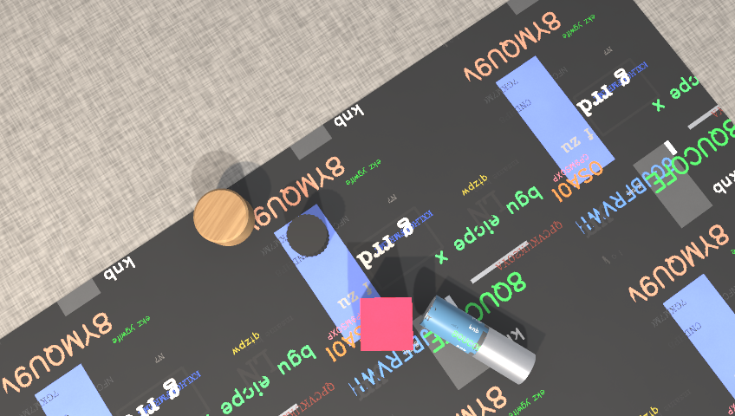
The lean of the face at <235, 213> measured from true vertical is 90 degrees.
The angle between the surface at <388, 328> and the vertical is 90 degrees.
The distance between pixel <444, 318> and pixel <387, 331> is 3.6 cm.
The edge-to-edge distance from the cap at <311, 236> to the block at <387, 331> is 3.8 cm.
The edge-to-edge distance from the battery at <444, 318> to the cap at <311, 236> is 7.5 cm.
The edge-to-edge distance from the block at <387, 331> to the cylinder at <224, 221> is 8.2 cm.
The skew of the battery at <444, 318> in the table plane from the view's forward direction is 58 degrees.
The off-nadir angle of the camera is 9 degrees.
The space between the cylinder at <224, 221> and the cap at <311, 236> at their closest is 2.4 cm.
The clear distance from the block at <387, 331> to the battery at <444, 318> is 0.6 cm.
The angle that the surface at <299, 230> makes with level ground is 0 degrees.
